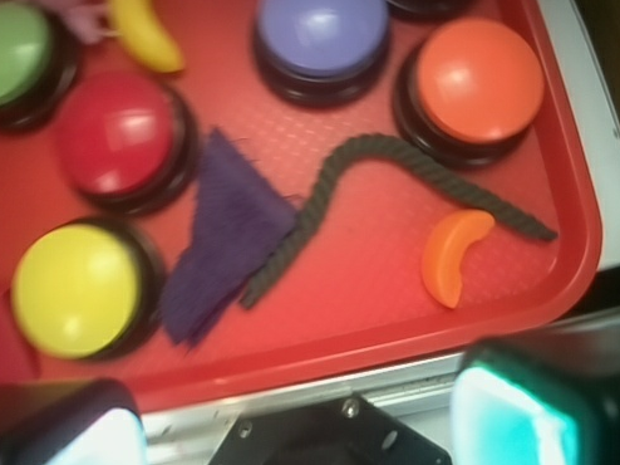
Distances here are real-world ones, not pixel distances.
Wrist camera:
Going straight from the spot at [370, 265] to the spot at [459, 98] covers 10.6 cm.
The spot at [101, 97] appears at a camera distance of 23.3 cm.
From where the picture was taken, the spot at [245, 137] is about 26.0 cm away.
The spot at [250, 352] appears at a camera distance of 24.8 cm.
